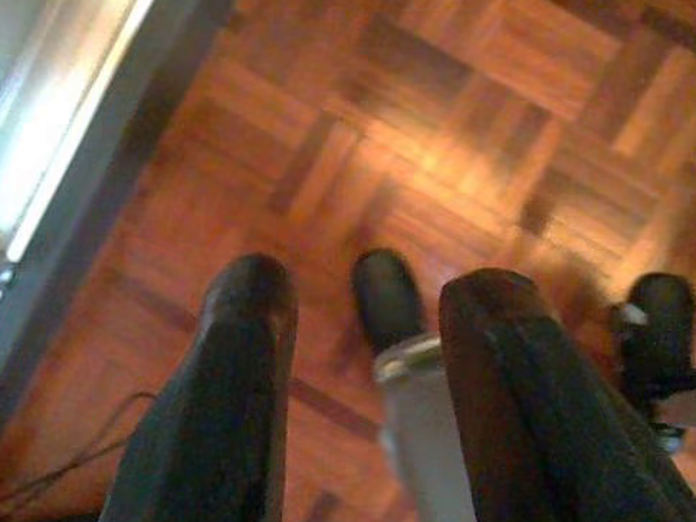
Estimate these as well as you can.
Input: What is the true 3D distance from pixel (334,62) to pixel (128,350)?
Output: Roughly 0.397 m.
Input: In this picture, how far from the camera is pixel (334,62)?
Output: Roughly 0.642 m.
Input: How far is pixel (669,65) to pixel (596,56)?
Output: Roughly 0.077 m.
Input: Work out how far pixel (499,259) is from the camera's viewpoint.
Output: Roughly 0.653 m.
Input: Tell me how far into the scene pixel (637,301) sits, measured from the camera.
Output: Roughly 0.615 m.
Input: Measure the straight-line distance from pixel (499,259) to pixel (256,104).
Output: Roughly 0.318 m.
